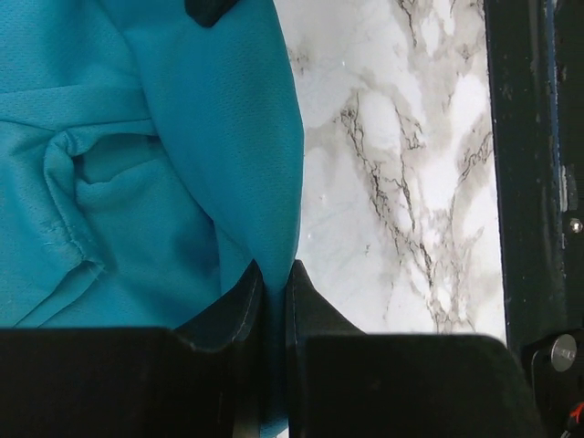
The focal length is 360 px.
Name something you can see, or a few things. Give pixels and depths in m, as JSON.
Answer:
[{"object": "t-shirt", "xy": [155, 165], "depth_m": 0.155}]

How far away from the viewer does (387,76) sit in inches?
8.27

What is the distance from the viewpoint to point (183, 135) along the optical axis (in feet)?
0.460

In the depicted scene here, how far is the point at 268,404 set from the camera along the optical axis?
107 millimetres

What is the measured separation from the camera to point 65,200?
0.137 metres

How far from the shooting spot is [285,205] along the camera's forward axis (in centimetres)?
11.4

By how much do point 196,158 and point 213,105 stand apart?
0.022m

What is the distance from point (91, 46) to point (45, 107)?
1.31 inches

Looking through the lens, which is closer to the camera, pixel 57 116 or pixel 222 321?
pixel 222 321

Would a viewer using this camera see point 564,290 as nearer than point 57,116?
No

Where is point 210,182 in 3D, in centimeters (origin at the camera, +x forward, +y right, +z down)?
(13.5, -3.2, -1.6)

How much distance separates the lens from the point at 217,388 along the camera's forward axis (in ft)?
0.172

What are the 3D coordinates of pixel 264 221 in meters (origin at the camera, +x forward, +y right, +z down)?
(0.114, -0.010, -0.001)

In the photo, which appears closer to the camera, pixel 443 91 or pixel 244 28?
pixel 244 28

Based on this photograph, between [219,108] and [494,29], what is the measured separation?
219 millimetres

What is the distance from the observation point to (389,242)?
8.62 inches

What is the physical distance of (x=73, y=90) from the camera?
0.449ft

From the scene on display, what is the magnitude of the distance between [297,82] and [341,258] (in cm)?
10.0
